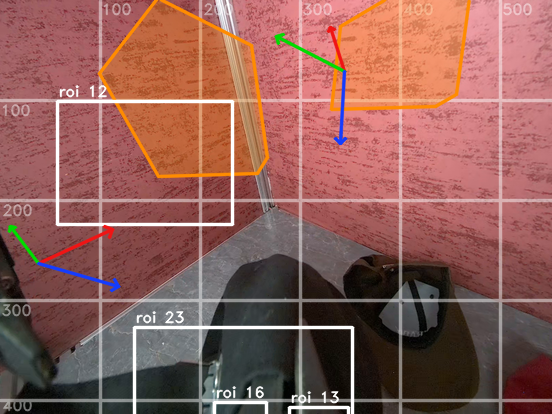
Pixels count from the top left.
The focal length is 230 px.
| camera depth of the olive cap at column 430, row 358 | 37 cm |
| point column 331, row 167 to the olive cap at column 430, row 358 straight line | 43 cm |
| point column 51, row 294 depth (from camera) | 57 cm |
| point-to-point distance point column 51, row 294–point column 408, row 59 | 87 cm |
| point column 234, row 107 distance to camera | 75 cm |
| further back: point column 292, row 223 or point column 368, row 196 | point column 292, row 223 |
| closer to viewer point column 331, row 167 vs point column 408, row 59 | point column 408, row 59 |
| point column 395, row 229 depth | 56 cm |
